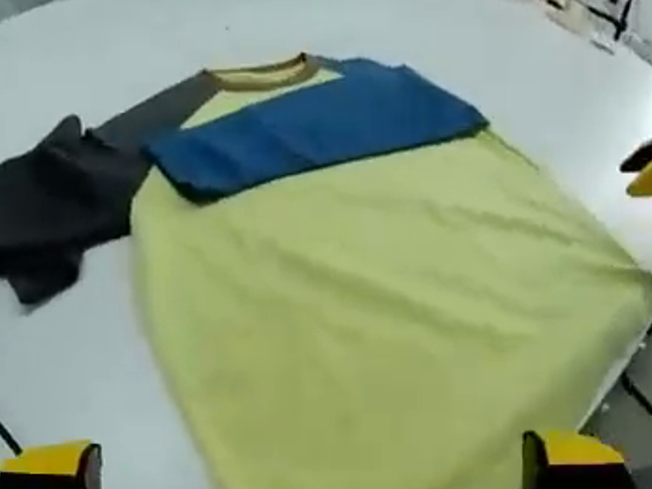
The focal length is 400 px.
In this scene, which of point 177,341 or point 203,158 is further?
point 203,158

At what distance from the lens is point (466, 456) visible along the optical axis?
16.8 cm

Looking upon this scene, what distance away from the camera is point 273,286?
22.1cm

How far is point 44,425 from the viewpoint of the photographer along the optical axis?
146 mm

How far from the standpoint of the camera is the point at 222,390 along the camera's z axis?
0.582 feet

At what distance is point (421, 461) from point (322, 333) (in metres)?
0.084

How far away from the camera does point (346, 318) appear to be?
0.213 m

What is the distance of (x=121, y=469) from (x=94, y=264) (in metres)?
0.126

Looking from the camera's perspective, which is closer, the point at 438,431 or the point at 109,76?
the point at 438,431

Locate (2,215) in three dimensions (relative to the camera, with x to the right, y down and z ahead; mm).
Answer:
(-232, -24, 218)

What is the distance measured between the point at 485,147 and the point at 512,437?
26.9 centimetres

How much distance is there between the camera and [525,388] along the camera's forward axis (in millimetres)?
195

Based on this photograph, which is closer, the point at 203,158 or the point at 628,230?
the point at 203,158

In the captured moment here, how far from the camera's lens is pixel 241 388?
0.588 ft

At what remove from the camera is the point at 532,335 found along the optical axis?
22.0cm

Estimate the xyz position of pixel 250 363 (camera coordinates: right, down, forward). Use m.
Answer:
(-0.037, 0.059, 0.188)

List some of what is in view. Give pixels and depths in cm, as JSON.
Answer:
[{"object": "round white table", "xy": [76, 57], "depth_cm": 42.4}]

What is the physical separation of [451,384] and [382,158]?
18.7 centimetres
